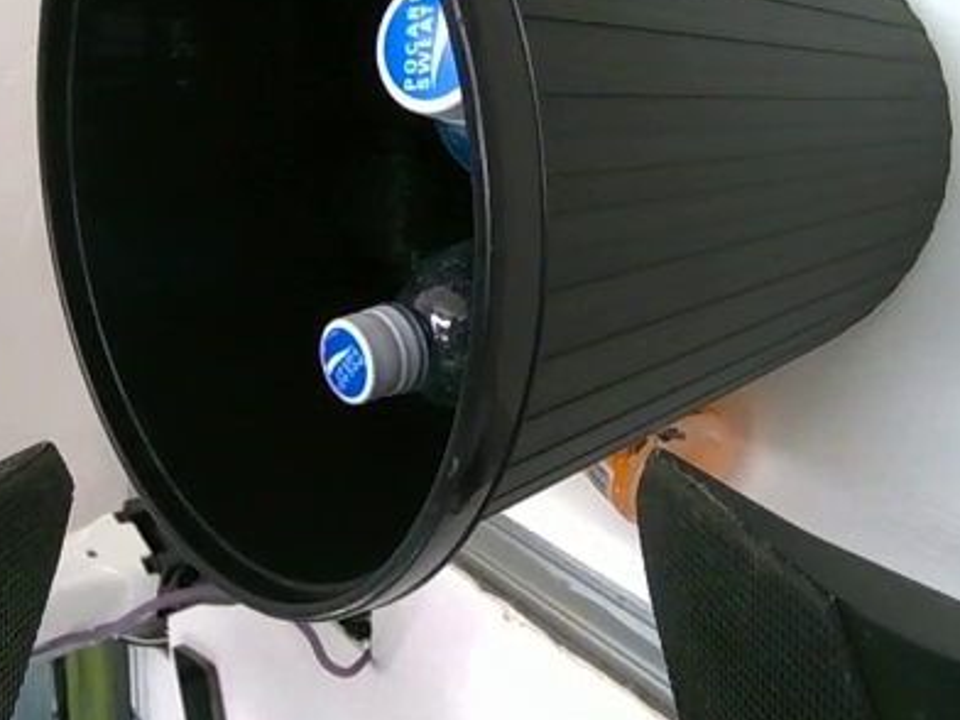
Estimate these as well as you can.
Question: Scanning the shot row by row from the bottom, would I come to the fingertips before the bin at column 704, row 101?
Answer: yes

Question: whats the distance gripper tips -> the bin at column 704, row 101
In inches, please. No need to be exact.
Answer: 6 inches

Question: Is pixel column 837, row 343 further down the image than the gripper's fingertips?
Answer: no

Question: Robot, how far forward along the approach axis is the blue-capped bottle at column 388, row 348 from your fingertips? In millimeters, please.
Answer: 130 millimeters

